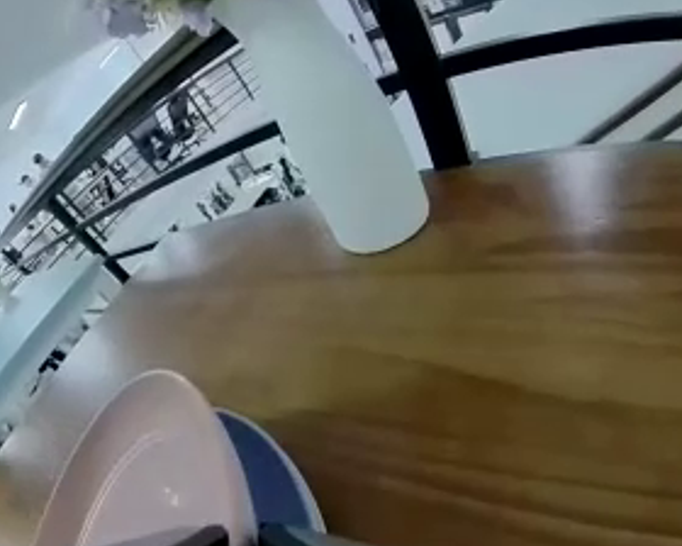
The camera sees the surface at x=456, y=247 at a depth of 12.0 in.
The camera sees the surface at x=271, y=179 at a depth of 223.8 in.
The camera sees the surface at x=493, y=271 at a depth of 10.6 in.
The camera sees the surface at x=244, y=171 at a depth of 215.6 in.
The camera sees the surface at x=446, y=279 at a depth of 11.1 in.
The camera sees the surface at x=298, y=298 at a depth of 13.3 in.
